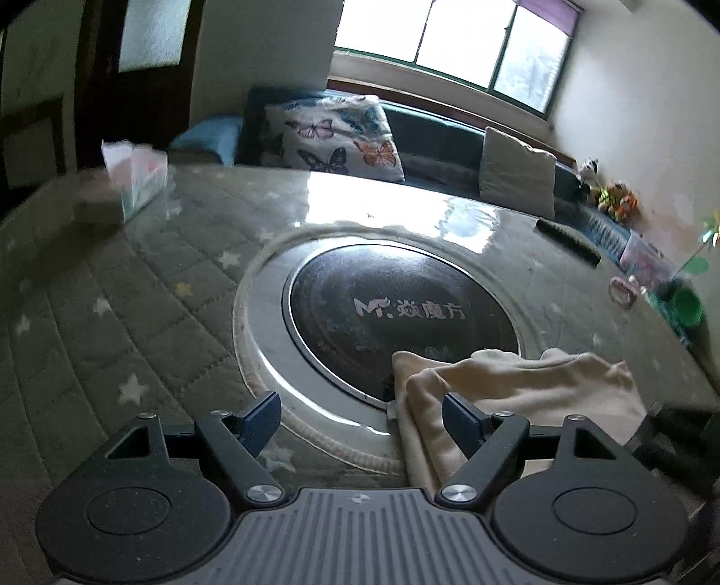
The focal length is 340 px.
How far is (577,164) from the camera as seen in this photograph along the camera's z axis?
6.953ft

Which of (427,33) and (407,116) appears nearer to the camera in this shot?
(407,116)

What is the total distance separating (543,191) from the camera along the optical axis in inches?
71.48

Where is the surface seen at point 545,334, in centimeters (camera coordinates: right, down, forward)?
(20.0, 1.9, 32.9)

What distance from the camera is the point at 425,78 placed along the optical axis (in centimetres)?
201.9

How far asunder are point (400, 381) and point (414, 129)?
71.01 inches

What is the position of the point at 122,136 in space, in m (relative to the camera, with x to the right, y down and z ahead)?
(-1.543, -1.160, 1.490)

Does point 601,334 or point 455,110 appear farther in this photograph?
point 455,110

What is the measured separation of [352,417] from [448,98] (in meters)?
2.699

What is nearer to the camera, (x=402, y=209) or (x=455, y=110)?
(x=402, y=209)

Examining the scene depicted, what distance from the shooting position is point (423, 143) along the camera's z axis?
5.576 ft

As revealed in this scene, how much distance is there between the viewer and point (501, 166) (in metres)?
1.754

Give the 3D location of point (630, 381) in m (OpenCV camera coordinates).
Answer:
(0.277, 0.067, 0.259)

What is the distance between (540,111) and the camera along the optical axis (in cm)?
233.1

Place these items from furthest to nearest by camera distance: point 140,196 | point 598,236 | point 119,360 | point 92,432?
point 598,236 → point 140,196 → point 119,360 → point 92,432

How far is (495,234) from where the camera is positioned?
1.667 feet

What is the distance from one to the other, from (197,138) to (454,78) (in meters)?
2.168

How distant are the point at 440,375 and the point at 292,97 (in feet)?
5.595

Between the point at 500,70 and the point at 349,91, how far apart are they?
1465mm

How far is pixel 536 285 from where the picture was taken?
0.410 m

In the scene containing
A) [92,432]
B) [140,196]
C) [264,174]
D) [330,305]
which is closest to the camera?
[92,432]

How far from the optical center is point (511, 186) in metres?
1.786

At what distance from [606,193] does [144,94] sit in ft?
10.273
